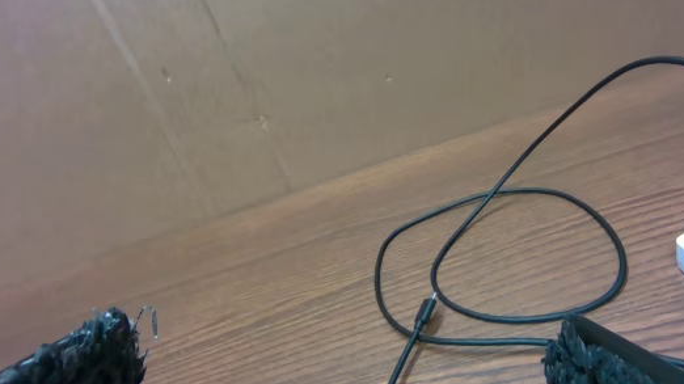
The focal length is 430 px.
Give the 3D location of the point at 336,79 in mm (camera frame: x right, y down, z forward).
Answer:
(-8, -159, 595)

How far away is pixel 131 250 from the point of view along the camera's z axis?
711 millimetres

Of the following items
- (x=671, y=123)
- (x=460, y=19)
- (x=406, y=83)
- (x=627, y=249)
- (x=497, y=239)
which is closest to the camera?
(x=627, y=249)

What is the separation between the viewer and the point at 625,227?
0.35 m

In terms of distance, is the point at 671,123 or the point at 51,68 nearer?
the point at 671,123

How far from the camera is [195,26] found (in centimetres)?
57.5

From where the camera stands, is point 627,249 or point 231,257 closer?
point 627,249

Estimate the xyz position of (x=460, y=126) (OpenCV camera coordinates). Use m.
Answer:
(0.174, -0.096, 0.614)

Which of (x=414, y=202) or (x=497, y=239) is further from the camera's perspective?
(x=414, y=202)

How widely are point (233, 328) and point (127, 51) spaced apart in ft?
1.37

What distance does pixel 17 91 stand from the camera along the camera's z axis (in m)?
0.63

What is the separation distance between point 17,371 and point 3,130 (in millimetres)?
761

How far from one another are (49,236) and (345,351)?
25.09 inches

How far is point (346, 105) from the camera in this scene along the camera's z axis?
2.002 ft

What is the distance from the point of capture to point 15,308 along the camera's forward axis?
0.69 meters

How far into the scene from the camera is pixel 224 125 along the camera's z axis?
0.63m

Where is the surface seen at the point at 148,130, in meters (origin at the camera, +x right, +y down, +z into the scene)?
(-0.291, -0.093, 0.643)

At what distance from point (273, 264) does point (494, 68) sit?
0.39 m

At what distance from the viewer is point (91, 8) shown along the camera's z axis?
1.875 feet

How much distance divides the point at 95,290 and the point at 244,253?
0.26m

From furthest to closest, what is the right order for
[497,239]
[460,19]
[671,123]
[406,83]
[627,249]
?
[406,83] → [460,19] → [671,123] → [497,239] → [627,249]

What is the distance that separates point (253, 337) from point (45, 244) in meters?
0.55

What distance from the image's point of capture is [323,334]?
375mm
